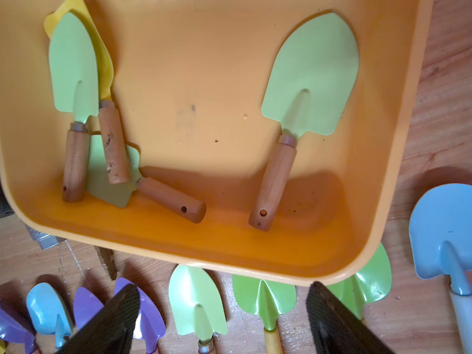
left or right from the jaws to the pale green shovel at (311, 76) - Right
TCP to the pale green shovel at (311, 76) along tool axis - 15.0cm
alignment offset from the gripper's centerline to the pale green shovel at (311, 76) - 8.1cm right, 8.2cm up
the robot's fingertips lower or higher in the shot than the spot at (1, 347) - Higher
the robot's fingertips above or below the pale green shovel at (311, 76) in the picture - Below
